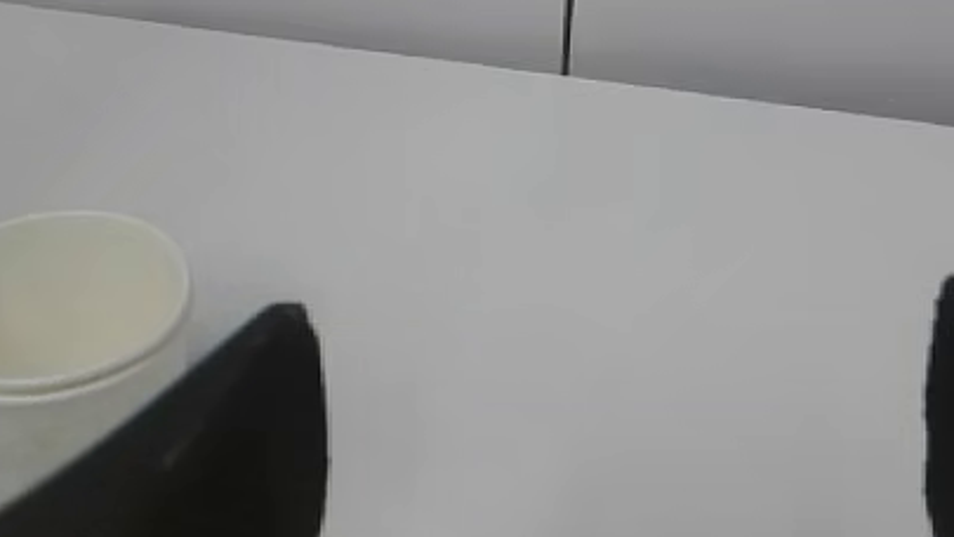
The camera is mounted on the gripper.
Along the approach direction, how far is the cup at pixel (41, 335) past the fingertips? Still 20.0 cm.
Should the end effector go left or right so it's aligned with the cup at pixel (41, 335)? Left!
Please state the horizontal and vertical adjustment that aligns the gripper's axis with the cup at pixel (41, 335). Shift 17.5 cm to the left and 13.2 cm down.
